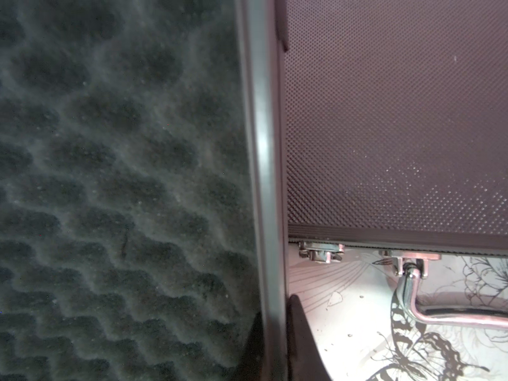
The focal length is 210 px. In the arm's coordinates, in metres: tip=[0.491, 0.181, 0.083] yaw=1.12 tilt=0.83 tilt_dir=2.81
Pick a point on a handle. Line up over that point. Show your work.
Handle: pixel (431, 314)
Where the gripper would land: (280, 308)
Offset right in the image ≈ 0.091 m
Offset up in the image ≈ -0.008 m
Image right, in the arm's axes = (cos(yaw), sin(yaw)) = (cos(1.12), sin(1.12)) = (0.436, 0.900)
Image up, in the arm's axes = (-sin(yaw), cos(yaw)) = (-0.900, 0.436)
Move = offset right × image right + offset up × image up = 0.091 × (0.436, 0.900) + (-0.008) × (-0.900, 0.436) = (0.047, 0.078) m
Goal = tip + move = (0.491, 0.181) + (0.047, 0.078) = (0.538, 0.259) m
Distance to move = √(0.047² + 0.078²) = 0.091 m
Lined up already (within 0.02 m)? 0.091 ≥ 0.02, so no
